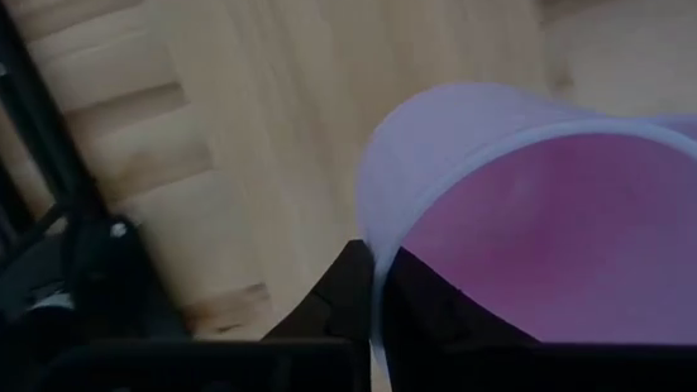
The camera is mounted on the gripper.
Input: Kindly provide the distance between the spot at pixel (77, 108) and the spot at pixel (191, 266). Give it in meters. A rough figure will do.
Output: 0.13 m
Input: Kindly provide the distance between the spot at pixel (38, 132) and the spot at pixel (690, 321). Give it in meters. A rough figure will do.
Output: 0.34 m
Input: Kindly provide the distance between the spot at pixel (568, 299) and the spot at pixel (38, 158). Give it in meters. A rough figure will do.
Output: 0.31 m
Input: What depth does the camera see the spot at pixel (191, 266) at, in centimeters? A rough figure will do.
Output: 31 cm
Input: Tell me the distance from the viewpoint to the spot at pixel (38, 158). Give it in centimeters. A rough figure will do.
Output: 26 cm
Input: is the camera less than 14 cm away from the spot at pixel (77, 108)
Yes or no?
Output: no
